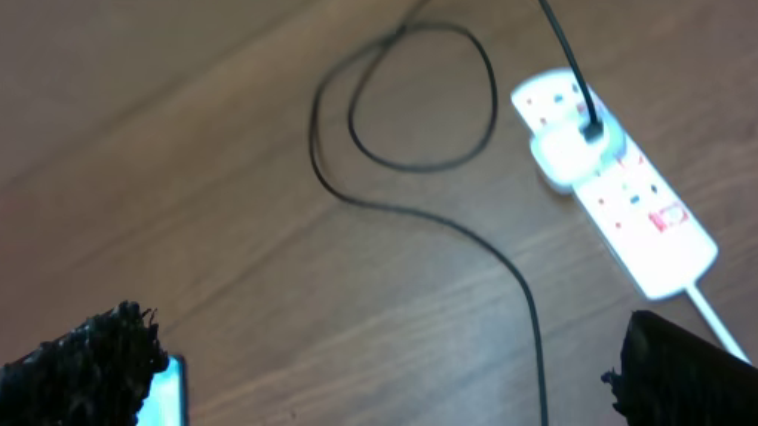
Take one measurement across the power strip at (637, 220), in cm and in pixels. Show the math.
Physical size ~ 6.6 cm
Edges: (608, 244), (673, 191)
Size in the image = sqrt((673 - 608)**2 + (244 - 191)**2) = 84 px
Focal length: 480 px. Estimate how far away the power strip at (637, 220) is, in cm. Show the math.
Depth = focal length * physical size / size in the image = 480 * 6.6 / 84 = 37.7 cm
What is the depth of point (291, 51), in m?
0.578
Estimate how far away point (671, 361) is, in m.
0.079
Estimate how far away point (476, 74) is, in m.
0.492
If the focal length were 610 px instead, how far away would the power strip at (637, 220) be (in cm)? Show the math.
Depth = focal length * physical size / size in the image = 610 * 6.6 / 84 = 47.9 cm
